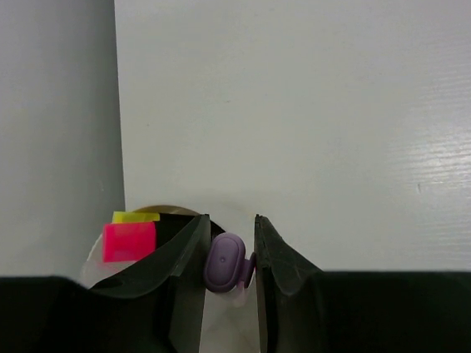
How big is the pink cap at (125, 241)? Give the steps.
True size: about 3.3 cm
Edge pixels: (103, 243), (155, 240)
Size in pixels = sqrt((155 - 103)^2 + (243 - 240)^2) = 52 px
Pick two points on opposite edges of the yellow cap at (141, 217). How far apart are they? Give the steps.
True size: about 3.2 cm
Edge pixels: (112, 217), (159, 217)
Size in pixels = 159 - 112 = 47 px
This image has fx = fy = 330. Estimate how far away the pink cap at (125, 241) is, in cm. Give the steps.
Depth = focal length * true size / size in pixels = 330 * 3.3 / 52 = 20.9 cm
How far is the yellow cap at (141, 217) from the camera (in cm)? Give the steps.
Depth = focal length * true size / size in pixels = 330 * 3.2 / 47 = 22.5 cm
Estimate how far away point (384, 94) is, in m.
0.274
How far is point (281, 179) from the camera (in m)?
0.299
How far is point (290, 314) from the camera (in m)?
0.046
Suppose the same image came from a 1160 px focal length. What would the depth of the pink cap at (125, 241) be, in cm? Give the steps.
Depth = focal length * true size / size in pixels = 1160 * 3.3 / 52 = 73.6 cm
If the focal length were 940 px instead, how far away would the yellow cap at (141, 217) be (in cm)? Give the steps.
Depth = focal length * true size / size in pixels = 940 * 3.2 / 47 = 64.0 cm
